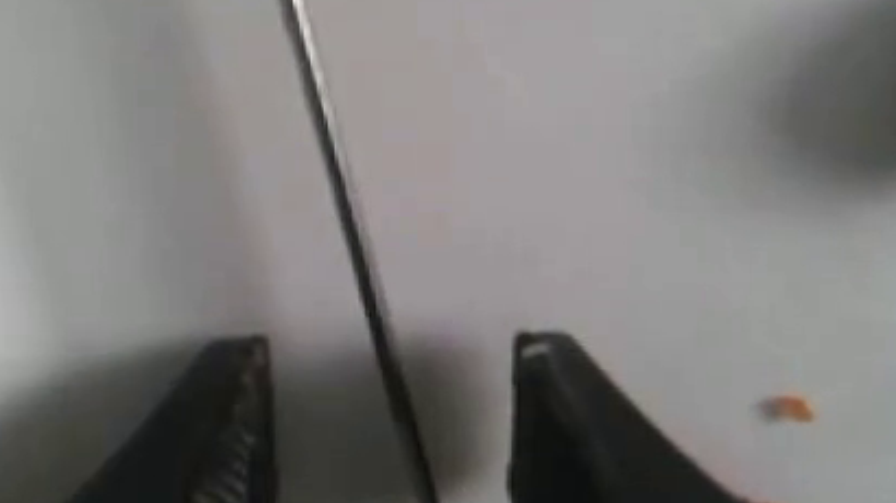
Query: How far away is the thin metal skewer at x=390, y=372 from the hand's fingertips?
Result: about 0.2 inches
